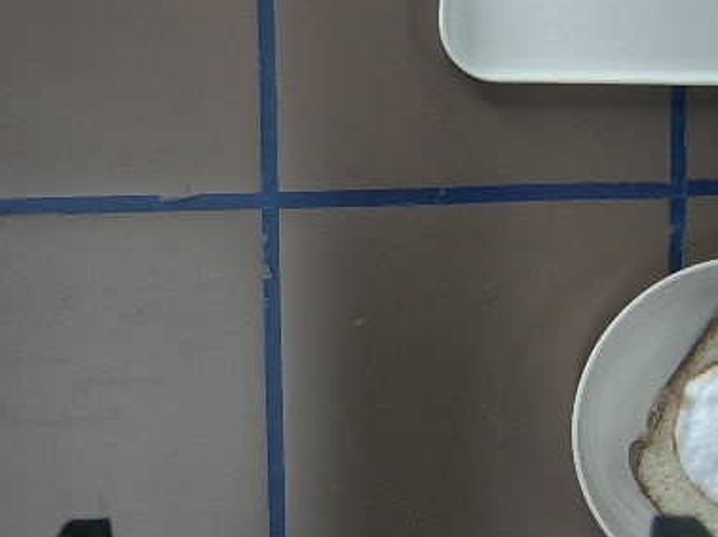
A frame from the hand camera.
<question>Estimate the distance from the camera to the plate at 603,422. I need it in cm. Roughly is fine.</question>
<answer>53 centimetres</answer>
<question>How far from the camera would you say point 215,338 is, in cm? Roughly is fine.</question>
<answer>52 centimetres</answer>
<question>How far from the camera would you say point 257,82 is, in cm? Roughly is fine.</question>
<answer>50 centimetres</answer>
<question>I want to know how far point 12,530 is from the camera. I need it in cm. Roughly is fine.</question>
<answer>53 centimetres</answer>
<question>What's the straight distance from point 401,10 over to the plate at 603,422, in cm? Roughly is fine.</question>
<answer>27 centimetres</answer>
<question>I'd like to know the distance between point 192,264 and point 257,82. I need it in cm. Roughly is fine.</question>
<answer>11 centimetres</answer>
